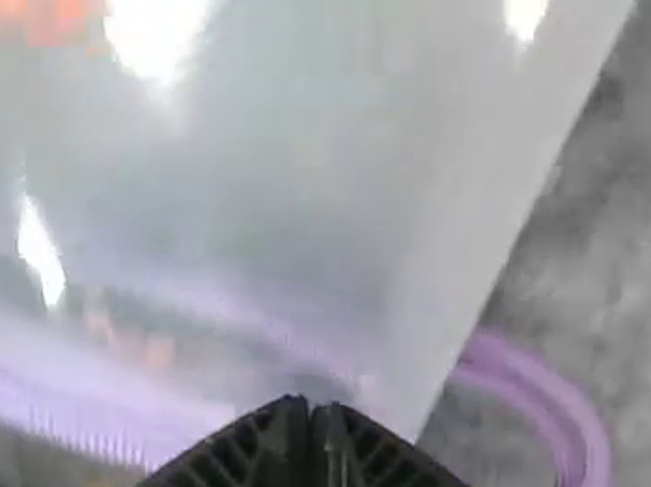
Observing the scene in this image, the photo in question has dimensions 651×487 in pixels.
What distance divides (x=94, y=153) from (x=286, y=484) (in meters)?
0.065

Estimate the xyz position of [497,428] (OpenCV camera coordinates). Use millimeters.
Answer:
(38, 41, 181)

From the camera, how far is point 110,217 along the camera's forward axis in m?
0.151

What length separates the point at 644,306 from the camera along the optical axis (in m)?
0.156

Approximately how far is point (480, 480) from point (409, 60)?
4.21 inches

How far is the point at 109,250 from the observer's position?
15.6 cm

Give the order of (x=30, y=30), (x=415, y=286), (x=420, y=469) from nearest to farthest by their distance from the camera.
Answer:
(x=420, y=469)
(x=30, y=30)
(x=415, y=286)

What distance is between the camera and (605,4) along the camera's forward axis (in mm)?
122

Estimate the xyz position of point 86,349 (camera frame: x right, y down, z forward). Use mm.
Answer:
(-48, 22, 172)

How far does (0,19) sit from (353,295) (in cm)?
7.4

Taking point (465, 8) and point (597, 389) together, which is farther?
point (597, 389)

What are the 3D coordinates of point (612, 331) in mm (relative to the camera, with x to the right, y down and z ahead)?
(56, 17, 160)

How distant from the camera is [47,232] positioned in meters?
0.154

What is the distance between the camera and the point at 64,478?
19.9cm

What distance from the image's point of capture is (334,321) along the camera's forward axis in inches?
6.41

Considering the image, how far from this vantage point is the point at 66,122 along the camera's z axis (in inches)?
5.51

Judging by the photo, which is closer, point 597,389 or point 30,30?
point 30,30

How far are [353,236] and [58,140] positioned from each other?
0.169 feet

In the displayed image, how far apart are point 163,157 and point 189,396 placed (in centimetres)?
5.8

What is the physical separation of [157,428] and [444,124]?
0.094 metres

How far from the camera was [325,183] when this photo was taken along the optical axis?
0.472 feet

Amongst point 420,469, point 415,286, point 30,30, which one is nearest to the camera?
point 420,469

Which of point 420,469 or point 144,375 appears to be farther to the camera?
point 144,375
